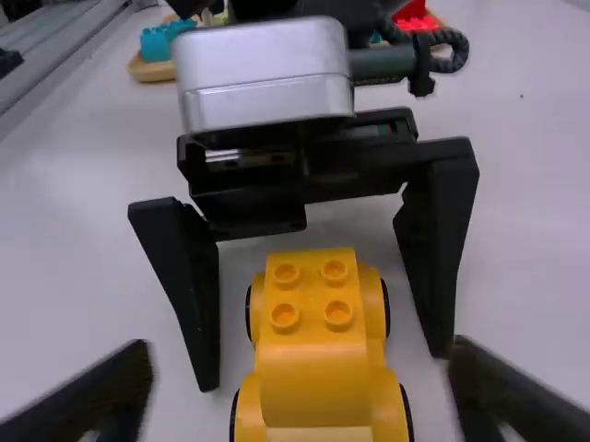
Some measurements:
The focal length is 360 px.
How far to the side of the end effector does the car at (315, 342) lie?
right: 5 millimetres
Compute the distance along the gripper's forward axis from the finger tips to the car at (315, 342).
9 millimetres
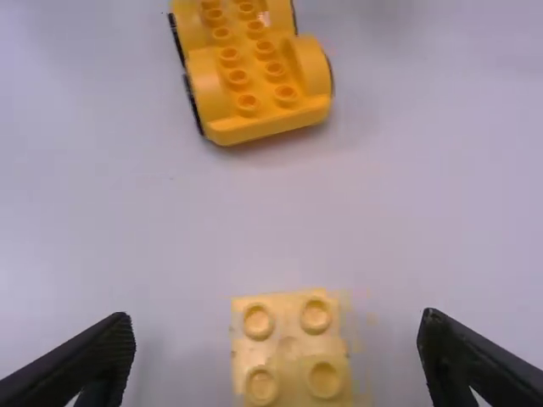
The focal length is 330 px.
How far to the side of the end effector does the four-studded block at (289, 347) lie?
right: 4 millimetres
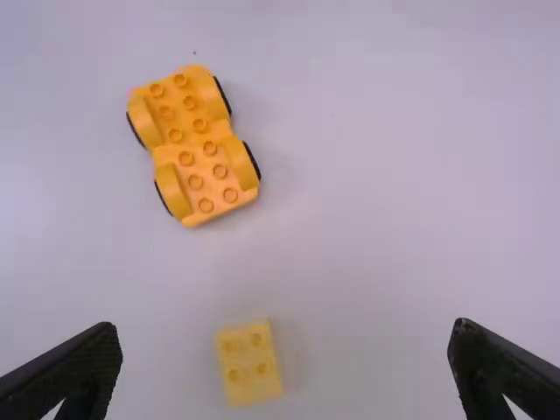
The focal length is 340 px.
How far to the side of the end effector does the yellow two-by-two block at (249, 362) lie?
left: 19 millimetres
